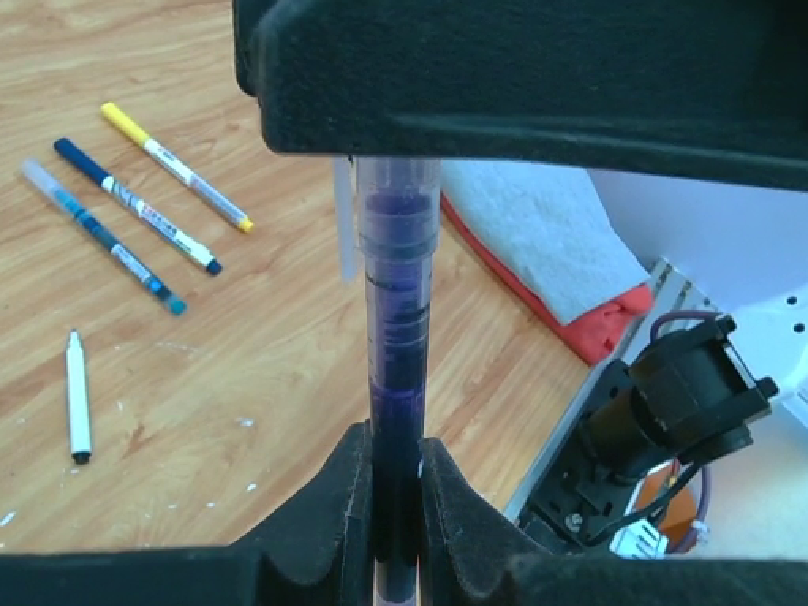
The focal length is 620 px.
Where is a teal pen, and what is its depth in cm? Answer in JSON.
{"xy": [35, 173], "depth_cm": 40.2}
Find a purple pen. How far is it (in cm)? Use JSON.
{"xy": [397, 189], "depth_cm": 7.7}
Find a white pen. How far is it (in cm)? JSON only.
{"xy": [81, 446], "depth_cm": 33.2}
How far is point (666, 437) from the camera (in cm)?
43.1
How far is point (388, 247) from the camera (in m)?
0.082
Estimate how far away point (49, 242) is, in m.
0.392
